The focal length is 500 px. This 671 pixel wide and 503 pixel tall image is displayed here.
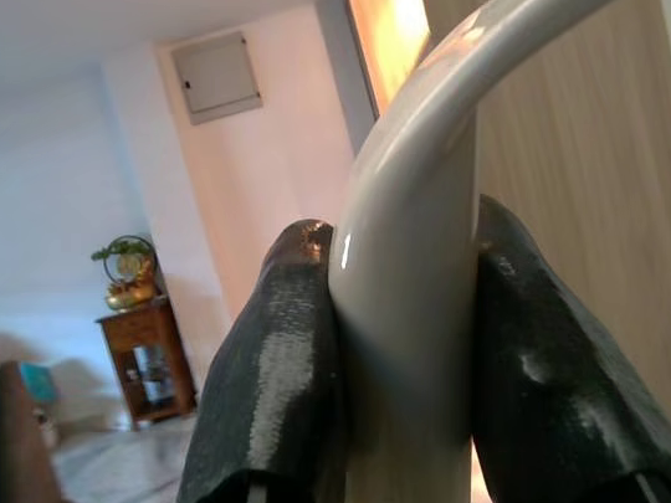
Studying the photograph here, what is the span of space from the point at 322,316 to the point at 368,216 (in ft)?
0.046

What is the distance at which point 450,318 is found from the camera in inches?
2.53

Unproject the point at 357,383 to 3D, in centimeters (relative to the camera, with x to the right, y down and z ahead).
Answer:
(0.3, 1.8, 6.9)

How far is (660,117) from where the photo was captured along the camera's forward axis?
985mm

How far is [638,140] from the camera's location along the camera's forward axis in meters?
0.999

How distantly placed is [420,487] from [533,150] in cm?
104.1

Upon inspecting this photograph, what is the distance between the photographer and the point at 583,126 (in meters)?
0.998

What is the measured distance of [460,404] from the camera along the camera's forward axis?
0.229ft

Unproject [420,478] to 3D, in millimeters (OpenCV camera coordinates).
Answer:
(13, 34, 74)

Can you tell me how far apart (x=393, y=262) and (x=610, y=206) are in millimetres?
1105

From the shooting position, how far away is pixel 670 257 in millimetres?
1011

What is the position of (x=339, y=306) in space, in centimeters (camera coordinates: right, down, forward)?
(0.1, 0.7, 6.5)

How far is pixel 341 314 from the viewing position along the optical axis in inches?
2.58

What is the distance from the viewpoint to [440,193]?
59 mm

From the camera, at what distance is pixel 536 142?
1.007 meters

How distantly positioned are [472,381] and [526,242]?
2.1cm
